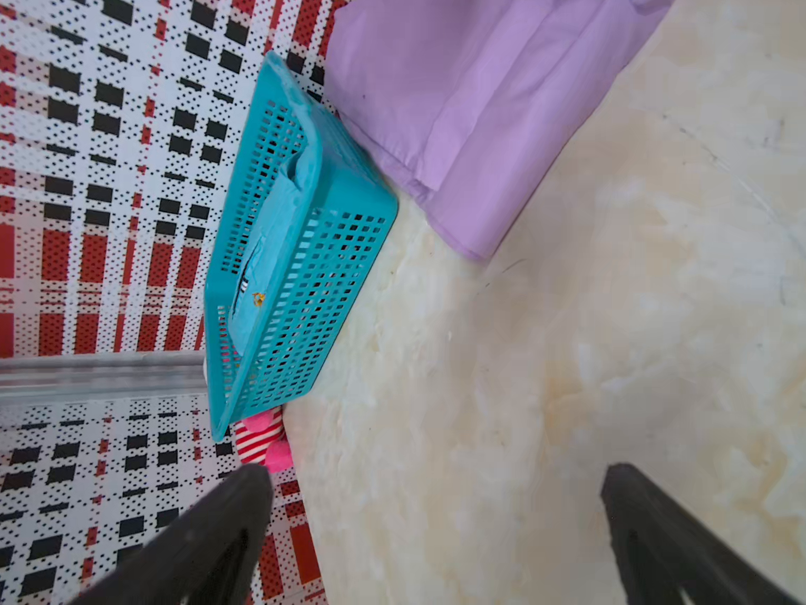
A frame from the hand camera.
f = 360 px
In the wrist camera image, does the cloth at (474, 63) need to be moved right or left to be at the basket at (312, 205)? left
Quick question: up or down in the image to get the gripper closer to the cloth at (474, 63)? up
